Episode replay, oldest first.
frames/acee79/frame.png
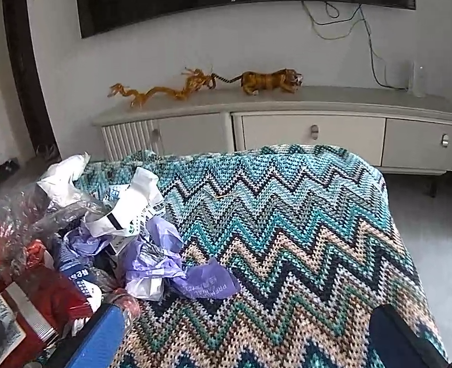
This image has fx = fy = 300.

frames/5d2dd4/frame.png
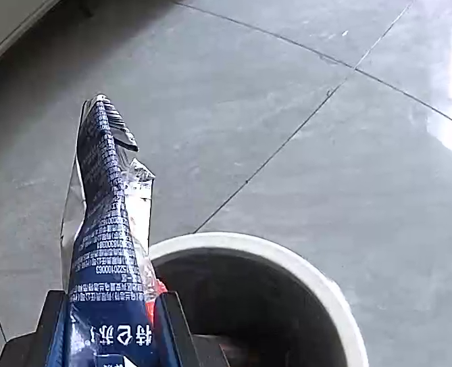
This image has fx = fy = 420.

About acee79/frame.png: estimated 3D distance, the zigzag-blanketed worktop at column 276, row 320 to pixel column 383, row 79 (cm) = 131.7
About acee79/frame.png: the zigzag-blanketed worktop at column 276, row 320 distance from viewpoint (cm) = 19.2
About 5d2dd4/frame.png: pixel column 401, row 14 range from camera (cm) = 75.3
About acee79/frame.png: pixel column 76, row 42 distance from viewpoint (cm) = 131.1
